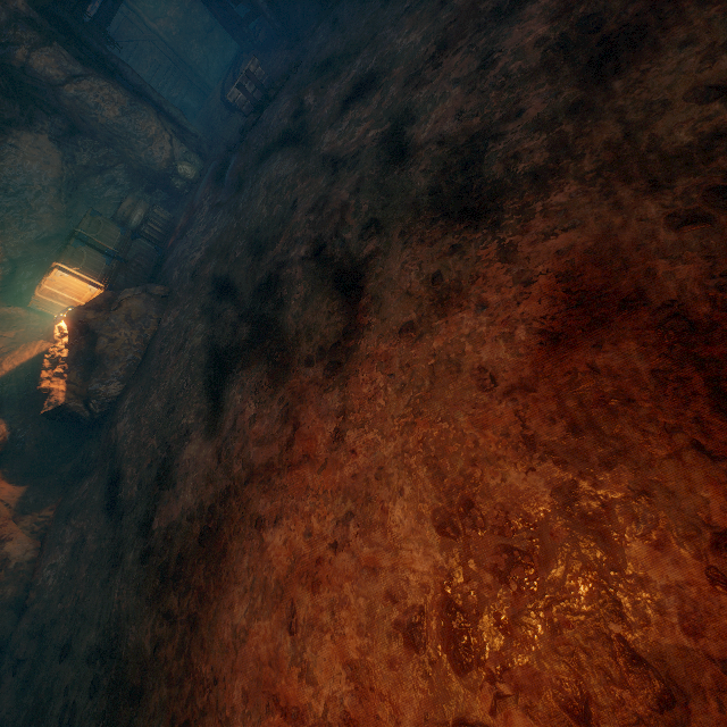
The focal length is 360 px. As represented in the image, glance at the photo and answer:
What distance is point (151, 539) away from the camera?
421cm

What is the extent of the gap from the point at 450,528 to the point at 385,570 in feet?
1.71

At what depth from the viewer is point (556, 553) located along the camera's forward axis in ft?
5.88

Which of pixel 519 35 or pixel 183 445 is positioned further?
pixel 183 445

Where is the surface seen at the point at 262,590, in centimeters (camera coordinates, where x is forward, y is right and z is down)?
(289, -80, 180)

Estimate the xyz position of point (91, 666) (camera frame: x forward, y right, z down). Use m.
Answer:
(4.08, -3.06, 3.40)

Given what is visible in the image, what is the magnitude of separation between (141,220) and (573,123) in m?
11.0

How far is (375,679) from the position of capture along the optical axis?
6.74ft

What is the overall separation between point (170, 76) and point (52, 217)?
1177 cm

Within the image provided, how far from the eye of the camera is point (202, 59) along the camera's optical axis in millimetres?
17625

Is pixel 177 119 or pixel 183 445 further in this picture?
pixel 177 119

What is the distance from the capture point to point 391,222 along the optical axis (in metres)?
3.86

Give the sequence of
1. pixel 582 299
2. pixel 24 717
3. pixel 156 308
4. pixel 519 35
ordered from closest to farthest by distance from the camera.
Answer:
pixel 582 299, pixel 519 35, pixel 24 717, pixel 156 308

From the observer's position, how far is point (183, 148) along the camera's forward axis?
11.0m

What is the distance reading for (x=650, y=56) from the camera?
8.39ft

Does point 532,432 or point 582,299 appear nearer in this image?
point 532,432

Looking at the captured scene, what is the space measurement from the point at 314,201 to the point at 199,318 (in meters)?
2.86

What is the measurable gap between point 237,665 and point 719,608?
3.02 metres

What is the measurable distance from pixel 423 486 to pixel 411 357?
3.20ft

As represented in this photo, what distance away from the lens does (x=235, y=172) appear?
8438mm

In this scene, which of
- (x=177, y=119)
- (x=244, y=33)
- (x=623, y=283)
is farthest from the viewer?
(x=244, y=33)

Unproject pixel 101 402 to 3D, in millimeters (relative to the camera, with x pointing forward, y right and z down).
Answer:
(7316, -5270, 789)

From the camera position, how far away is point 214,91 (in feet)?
54.3
